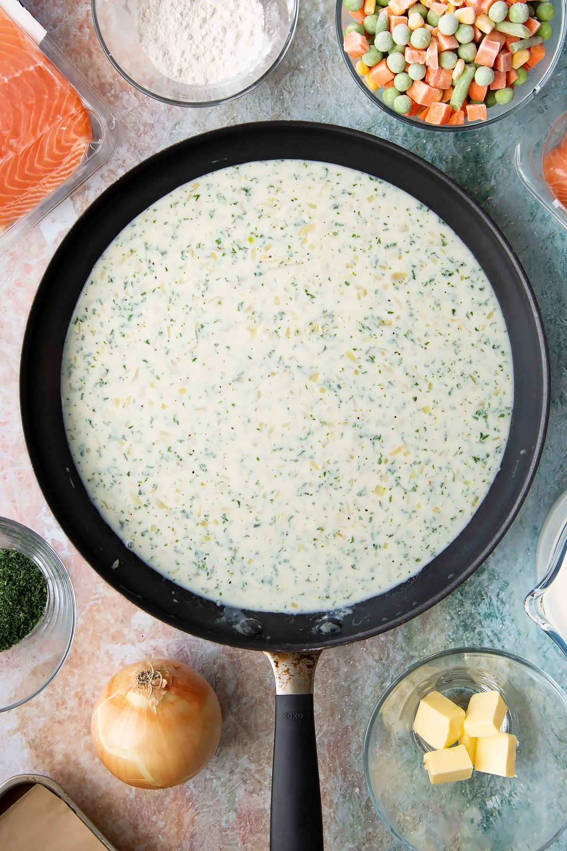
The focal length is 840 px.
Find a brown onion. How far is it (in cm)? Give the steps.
Pixel: (156, 723)
Opposite edges: (108, 769), (203, 679)
Span in the image = √((203 - 108)² + (769 - 679)²) = 131 px
Physical span ≈ 7.6 cm
Distance from the camera = focal length · physical span / span in the image = 840 · 7.6 / 131 = 48.7 cm
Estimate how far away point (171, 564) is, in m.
0.493
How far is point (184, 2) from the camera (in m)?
0.489
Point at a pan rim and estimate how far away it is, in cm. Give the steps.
Pixel: (219, 163)
Opposite edges: (232, 129), (368, 636)
Span in the image = √((368 - 232)² + (636 - 129)²) = 525 px
Physical span ≈ 29.5 cm
Distance from the camera = focal length · physical span / span in the image = 840 · 29.5 / 525 = 47.2 cm
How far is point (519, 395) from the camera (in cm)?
48.1
